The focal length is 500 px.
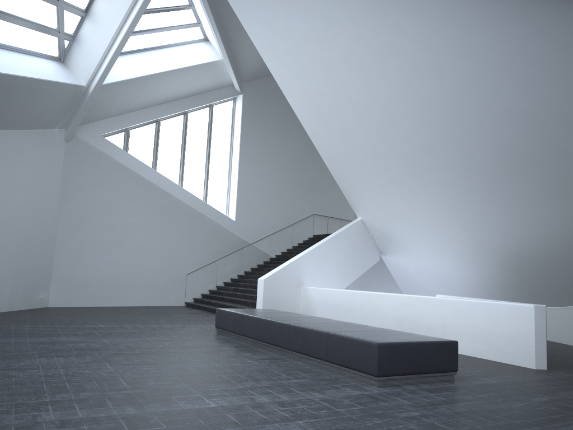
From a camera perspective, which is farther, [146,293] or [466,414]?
[146,293]

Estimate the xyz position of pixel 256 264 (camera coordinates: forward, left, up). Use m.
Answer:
(22.81, 1.38, -2.28)

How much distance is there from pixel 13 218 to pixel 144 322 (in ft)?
16.5

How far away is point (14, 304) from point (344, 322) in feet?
34.2

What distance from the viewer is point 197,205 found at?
2070 cm

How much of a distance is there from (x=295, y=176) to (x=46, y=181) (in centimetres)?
1221

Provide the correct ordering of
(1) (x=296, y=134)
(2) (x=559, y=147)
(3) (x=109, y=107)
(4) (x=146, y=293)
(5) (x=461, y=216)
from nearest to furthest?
(2) (x=559, y=147)
(5) (x=461, y=216)
(3) (x=109, y=107)
(4) (x=146, y=293)
(1) (x=296, y=134)

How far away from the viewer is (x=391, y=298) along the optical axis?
11.9 meters

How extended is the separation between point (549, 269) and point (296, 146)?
49.5 feet

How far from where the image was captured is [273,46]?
1378 cm

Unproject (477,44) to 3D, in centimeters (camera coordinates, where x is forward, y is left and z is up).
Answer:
(847, -325, 291)

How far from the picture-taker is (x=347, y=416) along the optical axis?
5.00 meters

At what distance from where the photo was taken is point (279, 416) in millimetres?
4880

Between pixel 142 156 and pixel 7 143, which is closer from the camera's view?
pixel 7 143

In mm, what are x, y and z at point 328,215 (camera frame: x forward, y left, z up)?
(26594, -2234, -45)

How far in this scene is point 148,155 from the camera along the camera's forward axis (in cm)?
1989

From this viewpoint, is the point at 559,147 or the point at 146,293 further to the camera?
the point at 146,293

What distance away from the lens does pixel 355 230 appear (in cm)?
1856

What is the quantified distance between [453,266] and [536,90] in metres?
8.75

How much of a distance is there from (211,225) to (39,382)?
50.6 ft

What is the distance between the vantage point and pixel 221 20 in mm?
17322

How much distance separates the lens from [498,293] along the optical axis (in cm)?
1511

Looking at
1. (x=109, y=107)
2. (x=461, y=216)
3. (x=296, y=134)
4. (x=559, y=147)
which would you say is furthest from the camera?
(x=296, y=134)
